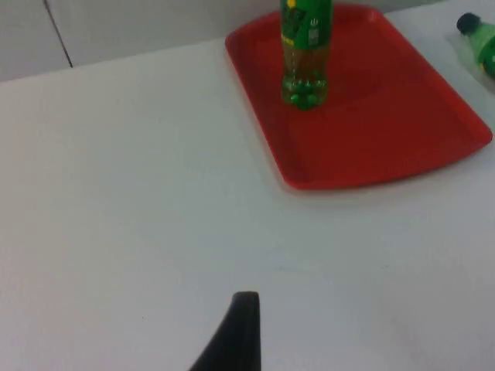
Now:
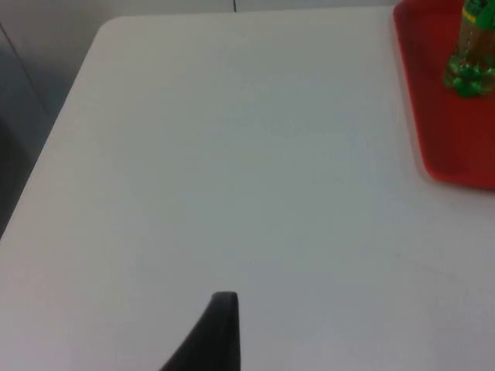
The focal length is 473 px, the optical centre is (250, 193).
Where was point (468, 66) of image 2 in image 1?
[300, 82]
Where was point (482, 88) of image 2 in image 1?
[316, 99]
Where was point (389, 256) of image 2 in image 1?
[273, 273]
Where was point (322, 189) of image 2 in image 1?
[198, 225]
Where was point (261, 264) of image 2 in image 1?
[154, 317]
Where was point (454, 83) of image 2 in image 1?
[292, 99]
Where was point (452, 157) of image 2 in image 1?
[306, 166]
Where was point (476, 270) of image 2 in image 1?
[349, 263]
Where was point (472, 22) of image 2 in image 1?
[291, 44]
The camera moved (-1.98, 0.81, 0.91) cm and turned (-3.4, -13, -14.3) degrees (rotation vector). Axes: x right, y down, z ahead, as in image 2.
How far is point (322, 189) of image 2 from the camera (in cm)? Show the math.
In image 1: (198, 225)
Lens distortion: small
With the camera's turn undone = (198, 225) rotated by (3.4, 13, 14.3) degrees = (302, 197)
Disparity in x = 302 - 322 = -20 px
Pixels from centre = 302 - 250 = 52 px
Depth = (focal length * move right - pixels from centre * move ahead) / disparity = (473 * (-1.98) - 52 * 0.91) / (-20) = (-936.54 - 47.32) / (-20) = -983.86 / (-20) = 49.2 cm
